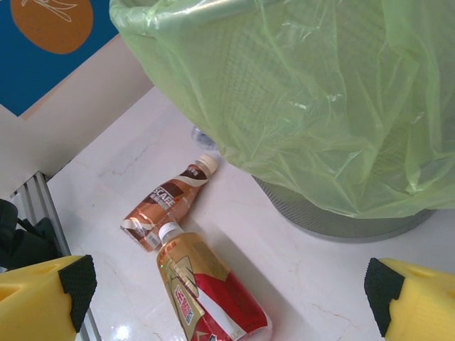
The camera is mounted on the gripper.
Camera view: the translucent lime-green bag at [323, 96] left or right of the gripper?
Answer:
right
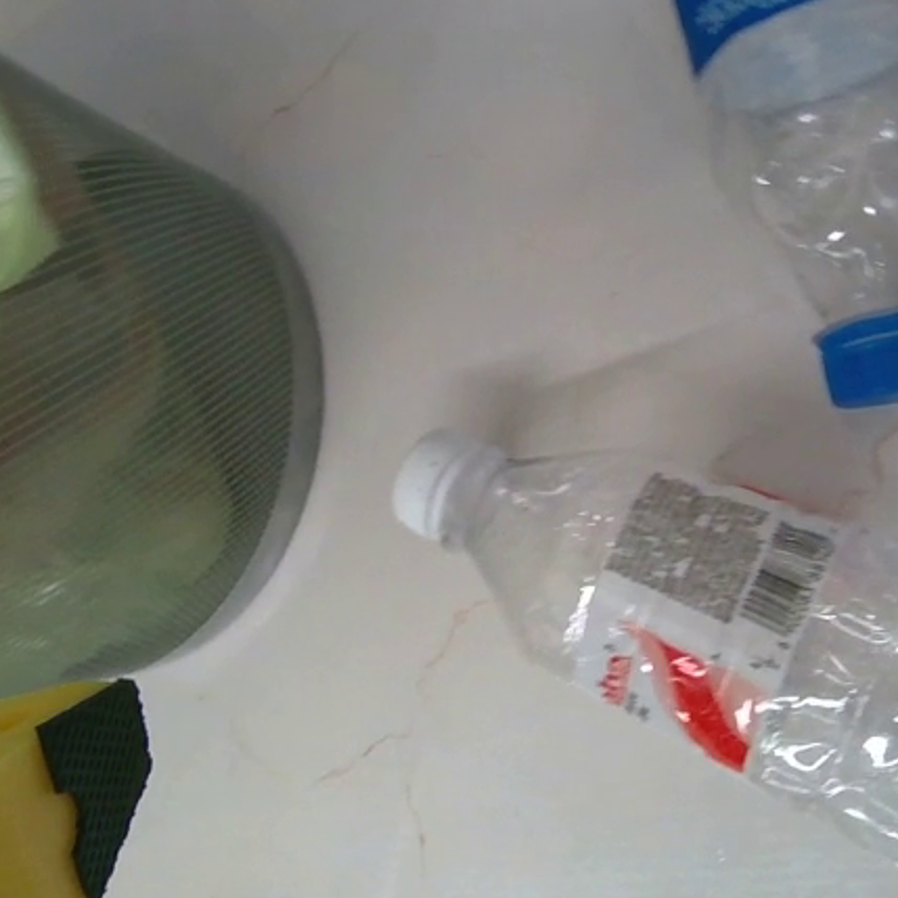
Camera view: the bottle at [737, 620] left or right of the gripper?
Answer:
right
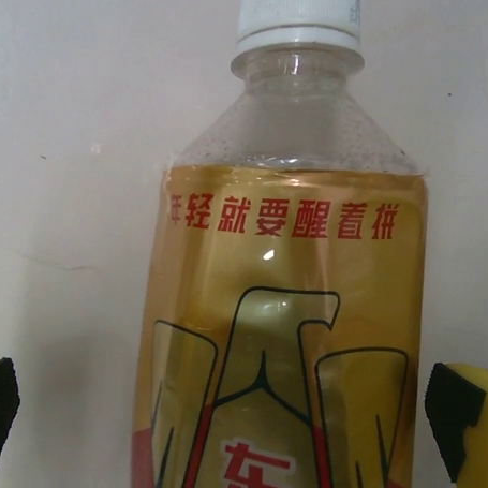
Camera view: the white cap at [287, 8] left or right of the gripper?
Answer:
right
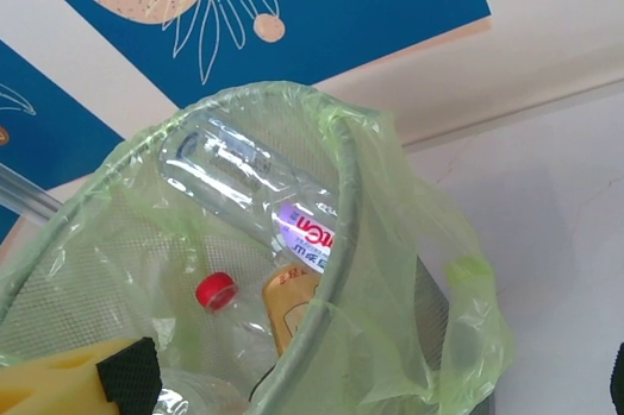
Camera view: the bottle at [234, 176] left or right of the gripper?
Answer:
left
